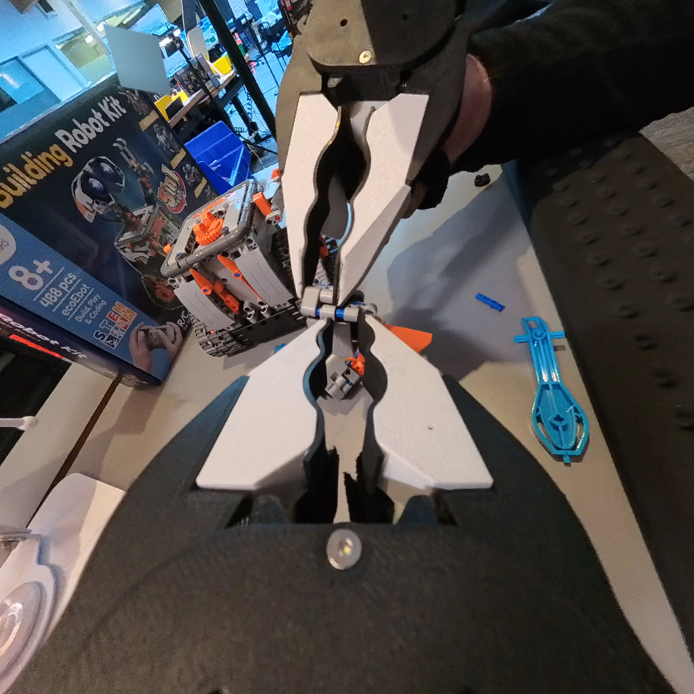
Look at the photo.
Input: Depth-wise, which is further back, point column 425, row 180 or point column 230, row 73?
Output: point column 230, row 73
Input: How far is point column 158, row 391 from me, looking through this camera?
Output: 350 mm
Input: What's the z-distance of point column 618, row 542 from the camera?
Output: 135 mm
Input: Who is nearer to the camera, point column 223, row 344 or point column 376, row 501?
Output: point column 376, row 501
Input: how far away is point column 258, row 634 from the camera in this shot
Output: 41 mm
